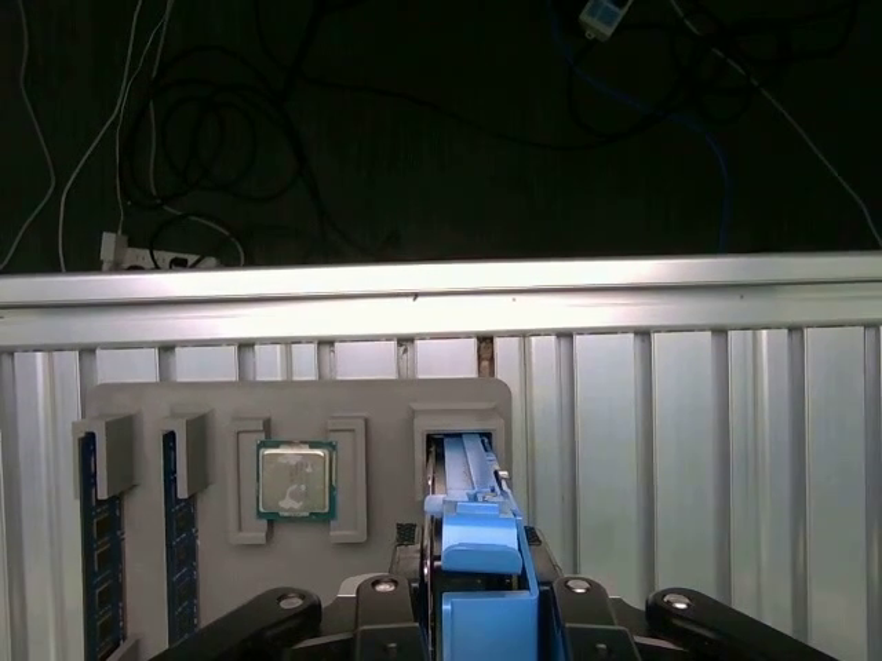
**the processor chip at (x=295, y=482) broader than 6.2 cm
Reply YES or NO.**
NO

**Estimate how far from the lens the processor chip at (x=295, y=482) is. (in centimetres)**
25.3 cm

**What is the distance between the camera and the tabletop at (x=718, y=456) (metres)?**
0.279 m

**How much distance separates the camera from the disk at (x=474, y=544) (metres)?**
0.122 m

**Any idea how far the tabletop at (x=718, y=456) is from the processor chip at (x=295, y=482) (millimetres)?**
213 mm

